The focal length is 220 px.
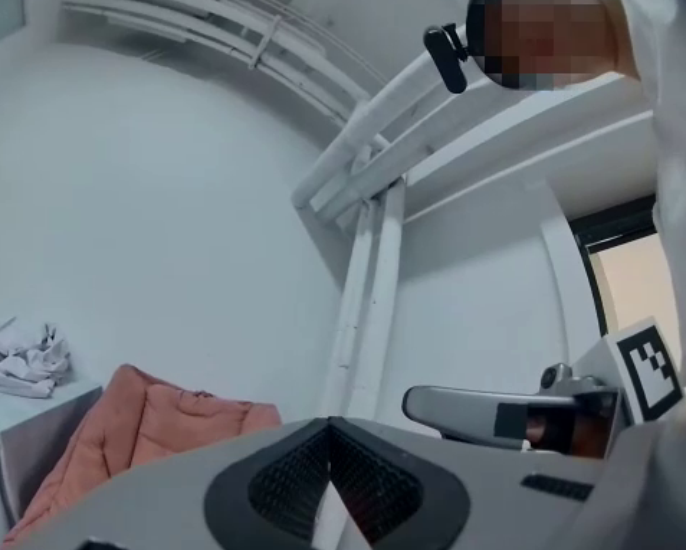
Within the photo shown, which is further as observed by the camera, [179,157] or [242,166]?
[242,166]

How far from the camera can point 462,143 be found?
923 millimetres

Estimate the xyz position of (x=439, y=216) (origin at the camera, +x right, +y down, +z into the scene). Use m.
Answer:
(0.482, -0.298, 1.053)

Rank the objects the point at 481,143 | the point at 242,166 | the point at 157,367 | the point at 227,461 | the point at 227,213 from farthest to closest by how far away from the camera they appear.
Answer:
the point at 242,166, the point at 227,213, the point at 481,143, the point at 157,367, the point at 227,461

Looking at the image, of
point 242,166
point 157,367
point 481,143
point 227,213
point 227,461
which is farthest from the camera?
point 242,166

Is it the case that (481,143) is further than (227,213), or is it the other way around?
(227,213)

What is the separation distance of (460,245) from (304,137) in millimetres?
1417

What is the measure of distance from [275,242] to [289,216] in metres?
0.210

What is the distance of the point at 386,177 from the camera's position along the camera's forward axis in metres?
1.025

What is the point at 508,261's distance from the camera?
0.697 m

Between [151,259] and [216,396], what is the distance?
25.29 inches

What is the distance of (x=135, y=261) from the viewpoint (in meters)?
0.668

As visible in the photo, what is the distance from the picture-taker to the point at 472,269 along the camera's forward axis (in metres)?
0.798

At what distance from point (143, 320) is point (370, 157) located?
152.9 cm

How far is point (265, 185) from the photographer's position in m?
1.207

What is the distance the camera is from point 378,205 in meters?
1.149

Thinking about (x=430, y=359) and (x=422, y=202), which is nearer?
(x=430, y=359)

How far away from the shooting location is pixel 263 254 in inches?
42.27

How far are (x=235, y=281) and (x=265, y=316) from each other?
0.218 metres

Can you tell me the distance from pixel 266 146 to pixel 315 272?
917mm

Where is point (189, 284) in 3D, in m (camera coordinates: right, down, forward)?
(-0.652, 0.024, 0.793)

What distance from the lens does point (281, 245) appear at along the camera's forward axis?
1.155 m

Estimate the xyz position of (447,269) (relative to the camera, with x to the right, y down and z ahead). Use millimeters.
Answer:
(444, -28, 886)
